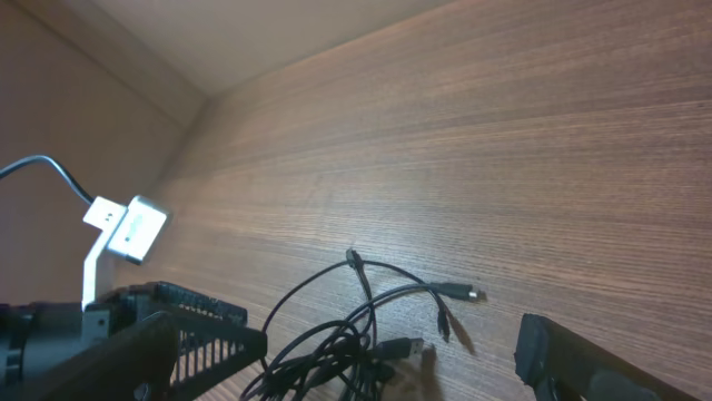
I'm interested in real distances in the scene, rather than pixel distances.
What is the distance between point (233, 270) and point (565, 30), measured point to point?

about 48.3 cm

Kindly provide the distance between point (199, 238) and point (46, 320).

about 40.2 cm

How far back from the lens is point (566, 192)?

about 27.6 cm

